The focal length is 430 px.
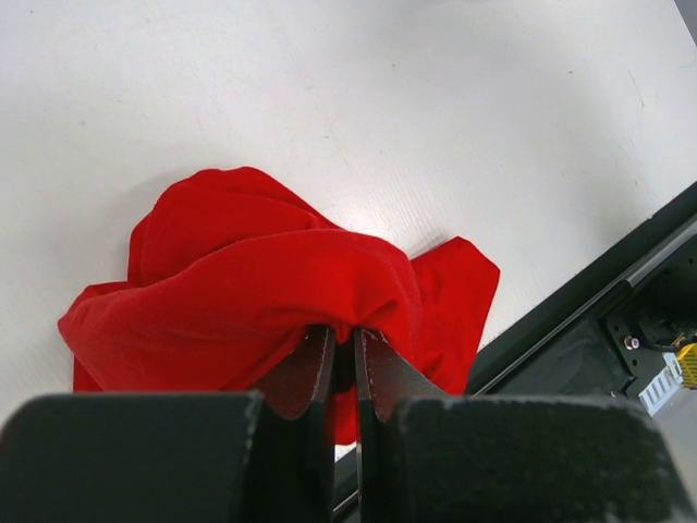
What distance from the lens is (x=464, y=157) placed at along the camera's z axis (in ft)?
1.301

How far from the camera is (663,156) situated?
492 mm

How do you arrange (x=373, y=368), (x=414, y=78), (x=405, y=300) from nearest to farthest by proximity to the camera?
(x=373, y=368), (x=405, y=300), (x=414, y=78)

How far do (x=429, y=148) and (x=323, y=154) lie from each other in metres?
0.100

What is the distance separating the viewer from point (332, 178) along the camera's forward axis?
35.0 centimetres

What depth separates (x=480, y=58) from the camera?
0.418 m

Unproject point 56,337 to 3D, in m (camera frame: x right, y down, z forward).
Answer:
(-0.191, 0.045, 0.273)

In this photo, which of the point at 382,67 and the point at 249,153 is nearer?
the point at 249,153

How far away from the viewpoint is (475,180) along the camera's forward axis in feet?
1.304

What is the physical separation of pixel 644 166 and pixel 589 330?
210 millimetres

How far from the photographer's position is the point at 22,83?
0.285m

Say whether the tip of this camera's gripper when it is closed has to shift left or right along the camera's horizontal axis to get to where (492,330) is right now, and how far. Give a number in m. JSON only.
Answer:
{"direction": "right", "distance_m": 0.130}

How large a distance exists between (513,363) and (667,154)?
0.329m

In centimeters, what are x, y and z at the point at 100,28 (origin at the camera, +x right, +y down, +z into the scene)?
(-18.1, -17.3, 30.5)

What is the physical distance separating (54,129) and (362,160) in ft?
0.733

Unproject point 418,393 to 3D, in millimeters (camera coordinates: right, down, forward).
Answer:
(12, 22, 76)

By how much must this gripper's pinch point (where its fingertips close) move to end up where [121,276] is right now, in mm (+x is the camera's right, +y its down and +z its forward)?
(-155, -12, 141)

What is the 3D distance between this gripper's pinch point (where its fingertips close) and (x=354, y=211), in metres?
0.213

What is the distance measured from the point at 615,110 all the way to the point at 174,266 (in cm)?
49.1

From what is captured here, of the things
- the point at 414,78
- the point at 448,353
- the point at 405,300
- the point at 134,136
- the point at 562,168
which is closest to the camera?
the point at 405,300

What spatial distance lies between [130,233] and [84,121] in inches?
3.32

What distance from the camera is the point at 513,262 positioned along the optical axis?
401 millimetres

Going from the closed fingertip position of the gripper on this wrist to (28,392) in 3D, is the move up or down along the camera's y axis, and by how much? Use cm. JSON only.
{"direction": "down", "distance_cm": 6.1}

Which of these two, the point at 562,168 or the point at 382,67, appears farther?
the point at 562,168

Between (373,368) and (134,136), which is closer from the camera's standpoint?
(373,368)

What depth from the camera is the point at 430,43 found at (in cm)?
40.0

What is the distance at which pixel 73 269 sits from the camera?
28.2cm
